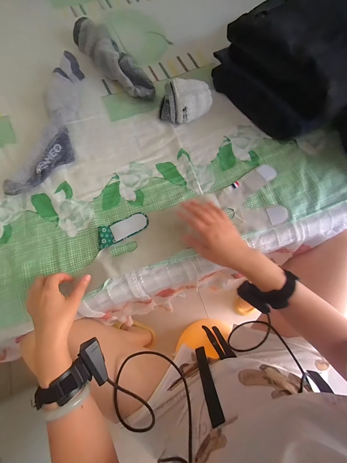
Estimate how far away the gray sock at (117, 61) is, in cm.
53.9
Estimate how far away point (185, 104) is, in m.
0.465
